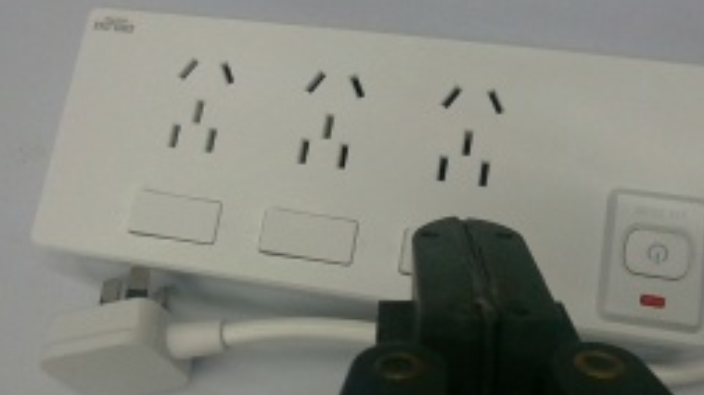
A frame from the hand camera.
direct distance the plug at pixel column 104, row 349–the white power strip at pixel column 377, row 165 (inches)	3.8
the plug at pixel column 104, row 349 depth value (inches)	6.9
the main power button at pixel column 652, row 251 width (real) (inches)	0.7
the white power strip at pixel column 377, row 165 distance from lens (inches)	7.4
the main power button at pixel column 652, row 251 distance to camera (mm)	171
